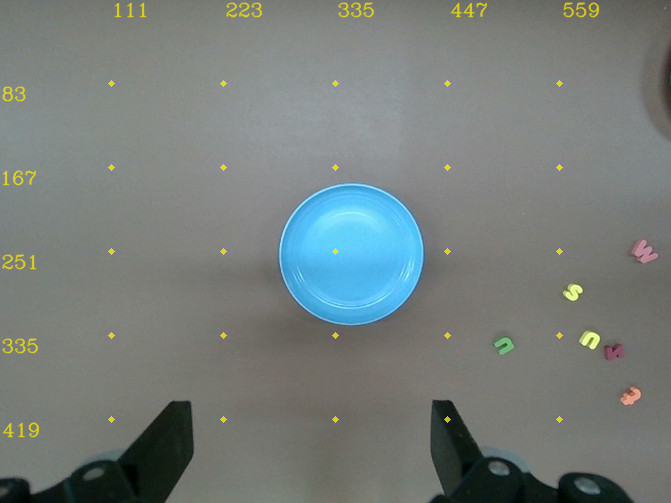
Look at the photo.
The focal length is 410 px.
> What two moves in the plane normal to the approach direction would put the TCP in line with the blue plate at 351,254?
1.1 inches right and 1.1 inches up in the gripper frame.
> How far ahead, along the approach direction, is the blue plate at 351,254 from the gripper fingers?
Something like 16.4 inches.
